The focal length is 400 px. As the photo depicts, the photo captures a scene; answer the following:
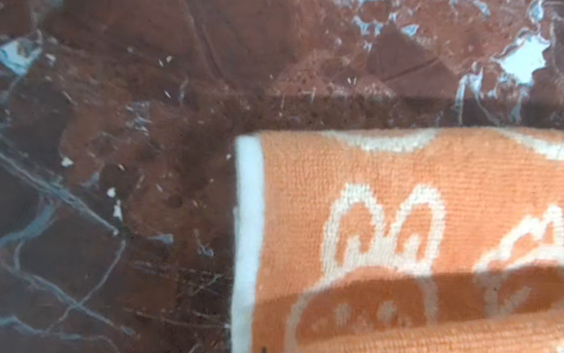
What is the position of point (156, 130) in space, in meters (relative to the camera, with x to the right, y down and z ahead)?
(-0.040, -0.014, 0.124)

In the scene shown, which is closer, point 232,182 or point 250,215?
point 250,215

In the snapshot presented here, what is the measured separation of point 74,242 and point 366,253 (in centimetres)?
8.7

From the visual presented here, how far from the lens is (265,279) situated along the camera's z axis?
0.365ft

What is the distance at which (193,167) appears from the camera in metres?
0.127

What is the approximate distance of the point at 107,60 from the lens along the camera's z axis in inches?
4.75

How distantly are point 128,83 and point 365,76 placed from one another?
0.257ft

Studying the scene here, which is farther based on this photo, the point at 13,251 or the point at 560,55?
the point at 560,55

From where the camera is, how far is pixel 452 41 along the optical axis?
0.143 metres

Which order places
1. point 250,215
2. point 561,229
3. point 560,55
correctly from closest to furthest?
point 250,215
point 561,229
point 560,55

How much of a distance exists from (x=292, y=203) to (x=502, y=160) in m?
0.065

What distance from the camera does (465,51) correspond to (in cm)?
14.4

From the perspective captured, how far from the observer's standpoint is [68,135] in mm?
119

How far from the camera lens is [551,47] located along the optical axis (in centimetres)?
15.1

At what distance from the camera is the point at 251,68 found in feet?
0.425

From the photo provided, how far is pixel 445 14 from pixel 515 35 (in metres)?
0.029

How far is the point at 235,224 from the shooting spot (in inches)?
5.14

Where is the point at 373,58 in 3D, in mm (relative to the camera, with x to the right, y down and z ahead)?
(31, -38, 137)

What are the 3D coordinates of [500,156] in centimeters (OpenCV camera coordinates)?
(6.5, -0.6, 12.0)

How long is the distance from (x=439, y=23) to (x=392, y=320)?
0.096m

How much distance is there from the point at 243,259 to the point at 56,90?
7.4 cm

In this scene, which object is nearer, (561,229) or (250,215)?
(250,215)

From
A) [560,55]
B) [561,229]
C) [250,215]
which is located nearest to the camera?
[250,215]
